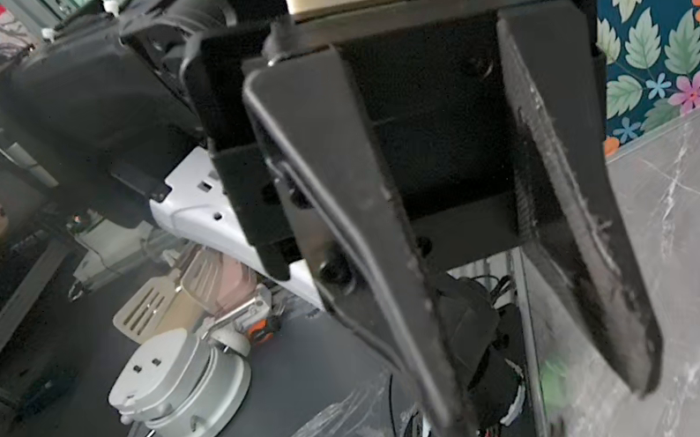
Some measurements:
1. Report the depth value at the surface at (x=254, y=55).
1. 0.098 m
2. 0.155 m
2
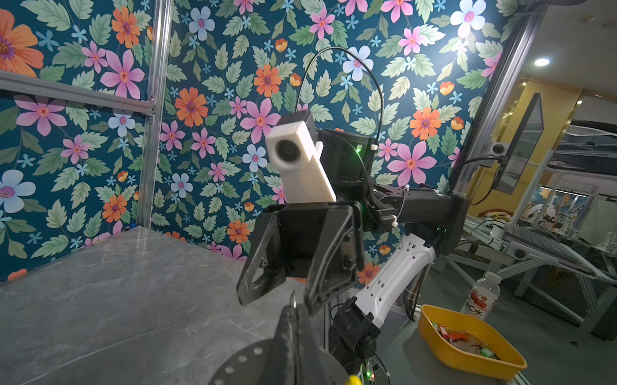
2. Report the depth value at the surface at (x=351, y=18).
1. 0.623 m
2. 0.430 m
1
